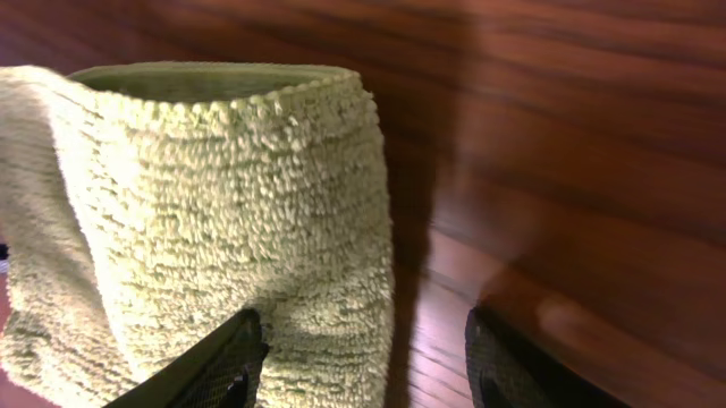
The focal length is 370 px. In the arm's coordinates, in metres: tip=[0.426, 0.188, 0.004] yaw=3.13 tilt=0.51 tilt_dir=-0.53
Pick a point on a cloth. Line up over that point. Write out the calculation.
Cloth: pixel (195, 196)
Going straight down, the gripper lands at: (358, 337)
Gap right in the picture ≈ -0.030 m
Gap up in the picture ≈ 0.037 m
Picture right, in the arm's axes = (cos(yaw), sin(yaw)) = (cos(3.13), sin(3.13)) = (-1.000, 0.012)
Picture up, in the arm's axes = (-sin(yaw), cos(yaw)) = (-0.012, -1.000)
Move = gap right * picture right + gap up * picture up = -0.030 * (-1.000, 0.012) + 0.037 * (-0.012, -1.000) = (0.030, -0.037) m
Target = tip + move = (0.426, 0.188) + (0.030, -0.037) = (0.456, 0.151) m
Length of the move = sqrt(0.030^2 + (-0.037)^2) = 0.048 m
Lined up before moving (within 0.02 m)? 0.048 >= 0.02, so no
